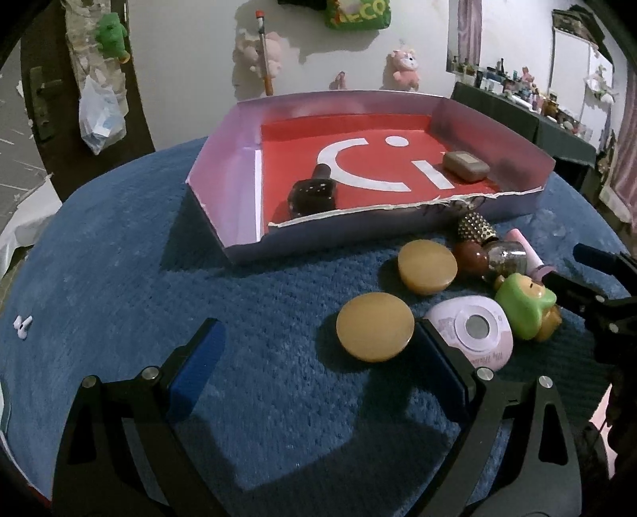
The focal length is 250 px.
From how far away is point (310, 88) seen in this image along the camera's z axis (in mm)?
1071

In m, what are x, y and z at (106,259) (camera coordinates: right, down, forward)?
(-0.199, 0.006, 0.170)

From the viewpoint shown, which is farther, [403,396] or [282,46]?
[282,46]

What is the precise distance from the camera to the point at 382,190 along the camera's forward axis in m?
0.213

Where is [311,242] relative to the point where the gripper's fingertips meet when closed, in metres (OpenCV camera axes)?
(-0.003, -0.042, 0.019)

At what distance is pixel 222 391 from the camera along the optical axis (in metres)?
0.102

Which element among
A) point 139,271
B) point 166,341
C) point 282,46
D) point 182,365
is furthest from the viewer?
point 282,46

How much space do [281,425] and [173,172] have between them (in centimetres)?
32.0

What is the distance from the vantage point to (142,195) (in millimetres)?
244

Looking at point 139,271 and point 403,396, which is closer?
point 403,396

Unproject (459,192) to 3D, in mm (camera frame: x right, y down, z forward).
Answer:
(144, -62, 212)

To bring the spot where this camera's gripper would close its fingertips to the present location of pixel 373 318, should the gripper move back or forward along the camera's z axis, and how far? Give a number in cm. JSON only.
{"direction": "back", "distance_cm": 1.8}

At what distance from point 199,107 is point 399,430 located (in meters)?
1.408

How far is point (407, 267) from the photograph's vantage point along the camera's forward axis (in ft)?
0.442

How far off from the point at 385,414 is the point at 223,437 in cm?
7.7

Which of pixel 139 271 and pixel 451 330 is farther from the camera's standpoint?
pixel 139 271

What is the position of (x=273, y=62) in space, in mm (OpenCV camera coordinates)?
(-193, -873, 857)

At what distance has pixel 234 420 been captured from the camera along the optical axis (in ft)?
0.303

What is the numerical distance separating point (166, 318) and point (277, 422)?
0.093m

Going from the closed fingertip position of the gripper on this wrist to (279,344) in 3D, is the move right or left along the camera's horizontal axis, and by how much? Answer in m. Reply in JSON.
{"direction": "left", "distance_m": 0.019}

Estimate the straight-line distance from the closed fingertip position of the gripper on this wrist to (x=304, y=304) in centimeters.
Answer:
1.2

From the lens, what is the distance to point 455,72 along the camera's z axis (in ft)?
3.414

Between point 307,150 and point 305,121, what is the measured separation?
5.2cm

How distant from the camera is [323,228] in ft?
0.450

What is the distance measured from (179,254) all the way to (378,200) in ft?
0.555

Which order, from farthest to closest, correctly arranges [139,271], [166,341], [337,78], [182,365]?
[337,78], [139,271], [166,341], [182,365]

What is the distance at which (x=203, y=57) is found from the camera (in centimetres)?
81.4
